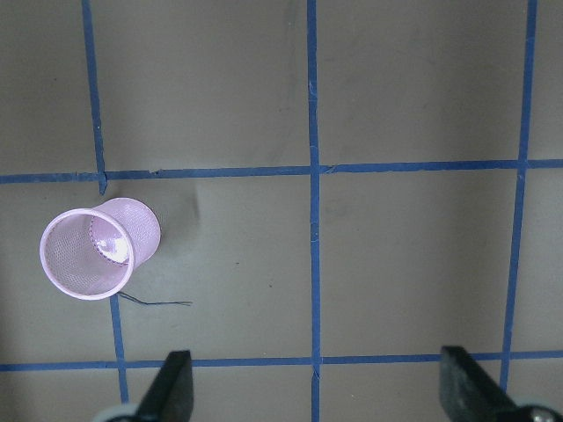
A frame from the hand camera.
The 3D distance between point (522, 310) and point (353, 271) comes to 21.5 centimeters.
The distance separating point (94, 310) and point (276, 363) is roughly 23.5 centimeters.
The photo places point (522, 310) at a depth of 50.1 centimeters.
From the lens, point (262, 324) is about 50.6 centimeters away.
The photo places point (353, 271) at a depth of 49.3 centimeters.
Going straight from point (262, 324) to point (421, 301) covers 19.7 centimeters.
